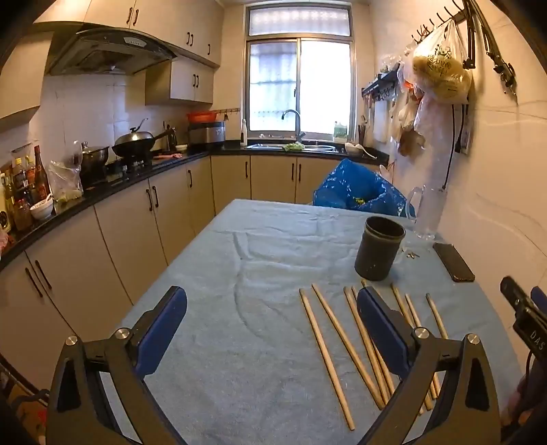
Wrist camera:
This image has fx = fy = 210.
Find the distance between the surface at x=196, y=148 and the camera. In feet, please.

The surface at x=196, y=148 lies at roughly 5.3 feet from the camera.

Could you work out the distance between the surface at x=344, y=97 and the surface at x=196, y=148, in feet?

The segment joining the surface at x=344, y=97 and the surface at x=196, y=148 has a length of 5.0 feet.

Does the surface at x=426, y=99 or the surface at x=233, y=137 sit farther from the camera?

Of the pair the surface at x=426, y=99 and the surface at x=233, y=137, the one farther out is the surface at x=233, y=137.

Based on this photo, what's the distance between the surface at x=236, y=189 and the surface at x=348, y=300, in feet?

The real-world distance between the surface at x=236, y=189 and the surface at x=348, y=300 is approximately 5.1 feet.

